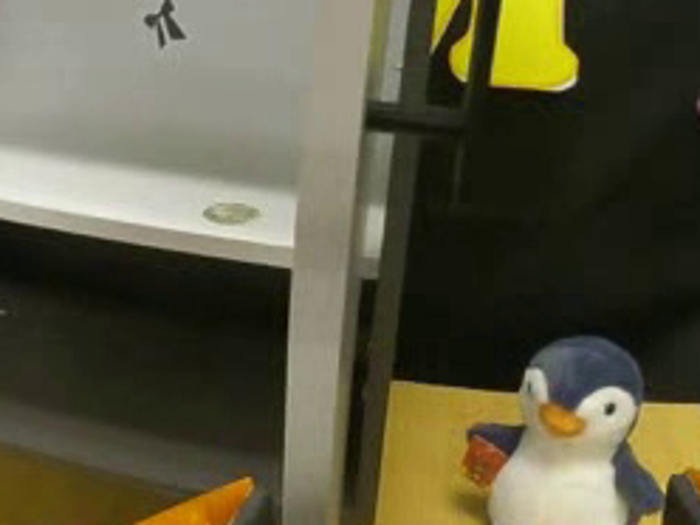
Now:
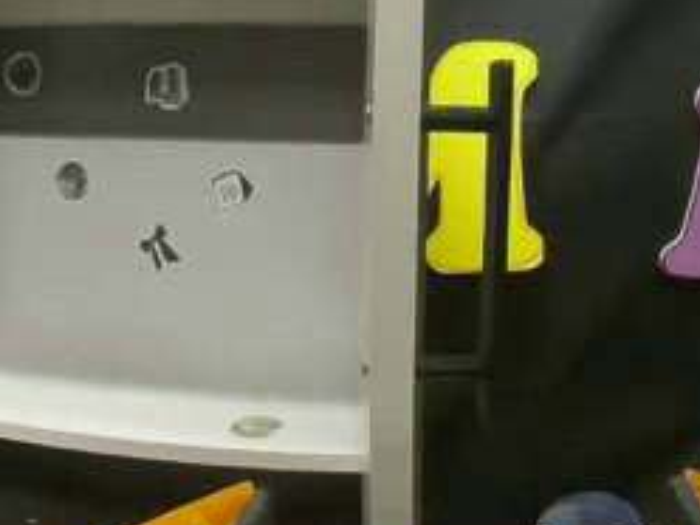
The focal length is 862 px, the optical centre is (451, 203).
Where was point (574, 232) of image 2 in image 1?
[612, 59]
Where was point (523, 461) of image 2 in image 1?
[525, 300]
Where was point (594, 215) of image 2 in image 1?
[635, 44]
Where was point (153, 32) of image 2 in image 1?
out of view
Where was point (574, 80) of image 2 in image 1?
out of view
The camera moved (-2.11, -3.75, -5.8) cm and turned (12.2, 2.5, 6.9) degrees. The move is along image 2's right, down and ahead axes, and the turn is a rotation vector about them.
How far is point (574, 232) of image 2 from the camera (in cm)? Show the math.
Match in image 1: (612, 59)
Lens distortion: too large to triangulate
Depth ~ 103.4 cm
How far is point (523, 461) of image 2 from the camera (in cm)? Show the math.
Match in image 1: (525, 300)
Lens distortion: too large to triangulate
Depth ~ 108.0 cm
